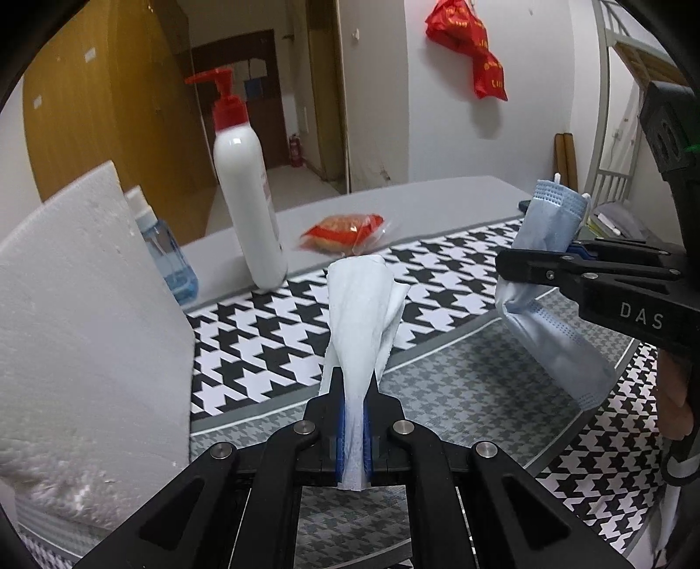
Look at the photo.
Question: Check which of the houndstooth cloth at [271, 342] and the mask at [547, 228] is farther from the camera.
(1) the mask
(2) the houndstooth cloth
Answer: (2)

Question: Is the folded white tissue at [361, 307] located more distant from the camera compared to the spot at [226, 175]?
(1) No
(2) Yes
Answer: (1)

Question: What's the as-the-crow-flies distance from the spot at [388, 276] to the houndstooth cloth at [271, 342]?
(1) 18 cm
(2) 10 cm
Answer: (2)

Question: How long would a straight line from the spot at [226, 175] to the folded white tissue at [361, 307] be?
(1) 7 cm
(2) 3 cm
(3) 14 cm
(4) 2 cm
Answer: (3)

